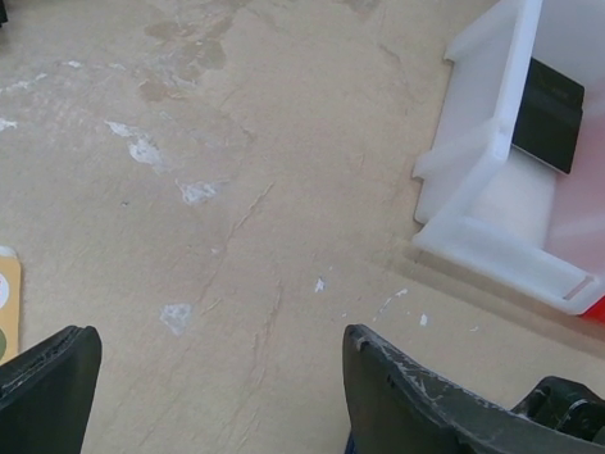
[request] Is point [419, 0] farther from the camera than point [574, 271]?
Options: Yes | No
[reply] Yes
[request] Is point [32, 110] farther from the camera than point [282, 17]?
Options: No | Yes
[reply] No
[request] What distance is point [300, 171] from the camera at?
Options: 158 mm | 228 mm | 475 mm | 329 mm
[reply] 329 mm
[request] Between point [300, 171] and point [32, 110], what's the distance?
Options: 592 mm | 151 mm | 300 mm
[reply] 151 mm
